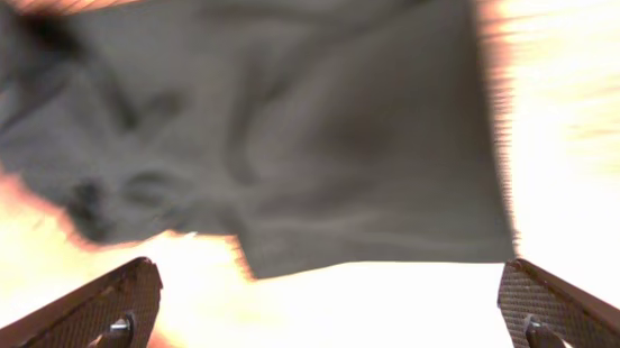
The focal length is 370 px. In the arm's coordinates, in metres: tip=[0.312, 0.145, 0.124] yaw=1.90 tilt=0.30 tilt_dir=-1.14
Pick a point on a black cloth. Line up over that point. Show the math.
Black cloth: pixel (254, 108)
Where the gripper would land: (399, 107)
Error right in the picture ≈ -0.094 m
Error up in the picture ≈ -0.013 m
Picture right, in the arm's axes = (cos(yaw), sin(yaw)) = (cos(1.90), sin(1.90)) = (-0.323, 0.946)
Picture up, in the arm's axes = (-sin(yaw), cos(yaw)) = (-0.946, -0.323)
Move = error right · picture right + error up · picture up = -0.094 · (-0.323, 0.946) + (-0.013) · (-0.946, -0.323) = (0.043, -0.085) m
Goal = tip + move = (0.312, 0.145) + (0.043, -0.085) = (0.355, 0.060) m
Distance to move = √(0.043² + (-0.085)²) = 0.095 m
Already lined up (within 0.02 m)? 0.095 ≥ 0.02, so no
